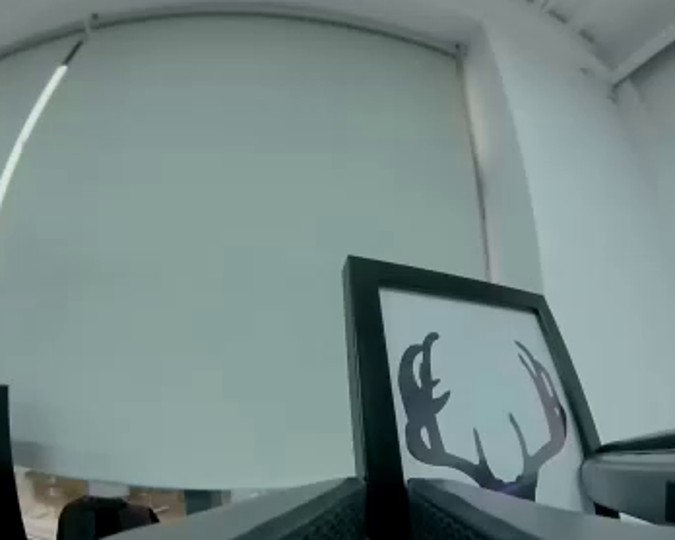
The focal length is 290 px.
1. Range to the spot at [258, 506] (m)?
0.069m, roughly.
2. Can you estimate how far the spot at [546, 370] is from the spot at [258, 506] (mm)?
Looks like 165mm.
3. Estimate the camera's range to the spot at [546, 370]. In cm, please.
Looks like 13.9cm.
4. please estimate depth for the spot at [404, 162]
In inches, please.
It's about 39.5in away.
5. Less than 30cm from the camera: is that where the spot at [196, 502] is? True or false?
False
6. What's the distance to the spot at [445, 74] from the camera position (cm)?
125.9cm or so.
